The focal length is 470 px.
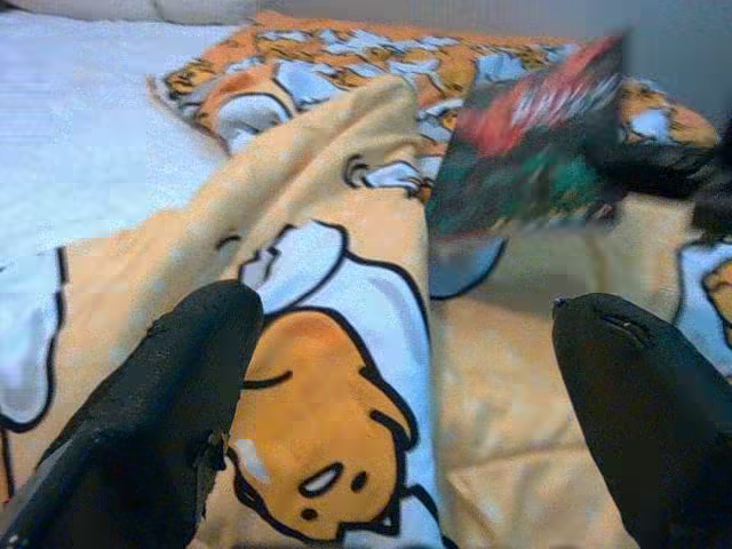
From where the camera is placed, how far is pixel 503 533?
27.4 centimetres

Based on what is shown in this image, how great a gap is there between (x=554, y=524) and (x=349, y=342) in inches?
6.38

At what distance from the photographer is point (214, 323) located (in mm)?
80

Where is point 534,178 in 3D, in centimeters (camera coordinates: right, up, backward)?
(11.5, 6.6, -32.7)

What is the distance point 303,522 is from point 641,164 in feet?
0.911

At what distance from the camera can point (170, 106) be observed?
0.686 meters

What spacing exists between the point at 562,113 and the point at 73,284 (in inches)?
14.91

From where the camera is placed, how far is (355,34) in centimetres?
115.3

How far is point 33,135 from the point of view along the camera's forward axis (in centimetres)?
62.9

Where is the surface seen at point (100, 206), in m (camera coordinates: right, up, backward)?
(-0.279, 0.070, -0.487)

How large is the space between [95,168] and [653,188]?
570mm

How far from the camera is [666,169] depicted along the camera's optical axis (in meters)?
0.256

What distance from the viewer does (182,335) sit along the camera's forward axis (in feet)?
0.245

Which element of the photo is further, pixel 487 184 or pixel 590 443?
pixel 487 184

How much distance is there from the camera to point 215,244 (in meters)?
0.361

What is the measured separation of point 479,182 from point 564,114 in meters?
0.076

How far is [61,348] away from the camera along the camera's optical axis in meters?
0.301

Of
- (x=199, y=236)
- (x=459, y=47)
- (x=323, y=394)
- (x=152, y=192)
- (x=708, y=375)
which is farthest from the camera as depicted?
(x=459, y=47)

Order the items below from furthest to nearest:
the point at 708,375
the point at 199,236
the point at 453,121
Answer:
1. the point at 453,121
2. the point at 199,236
3. the point at 708,375

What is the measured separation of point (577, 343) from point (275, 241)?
0.312m

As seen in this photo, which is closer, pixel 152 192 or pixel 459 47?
pixel 152 192

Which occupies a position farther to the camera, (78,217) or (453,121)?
(453,121)

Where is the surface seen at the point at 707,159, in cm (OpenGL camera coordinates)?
(17.5, 5.9, -24.2)
